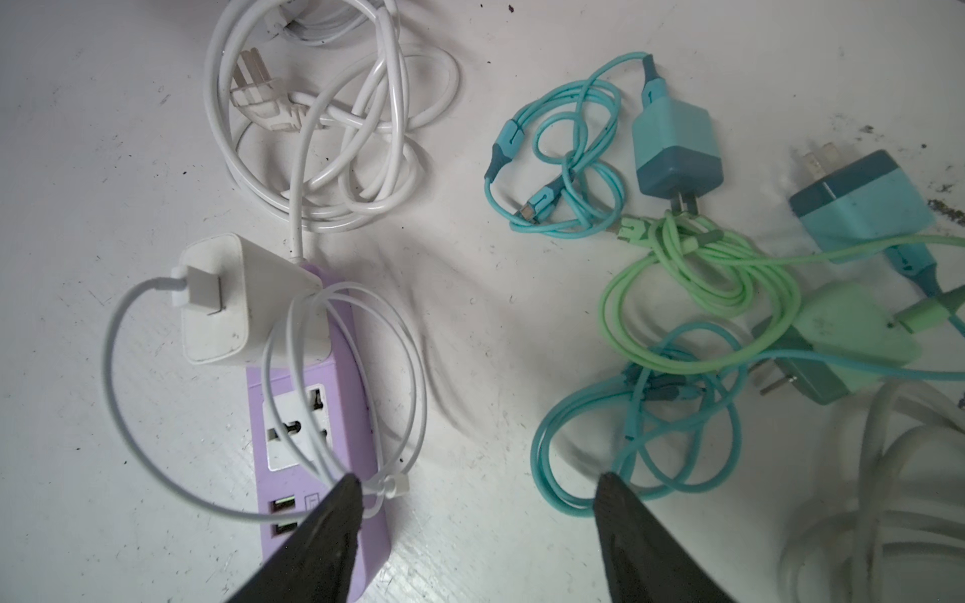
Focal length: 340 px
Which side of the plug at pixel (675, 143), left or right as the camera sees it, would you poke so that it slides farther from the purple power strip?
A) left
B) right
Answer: A
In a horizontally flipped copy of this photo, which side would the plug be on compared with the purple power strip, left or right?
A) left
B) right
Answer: A
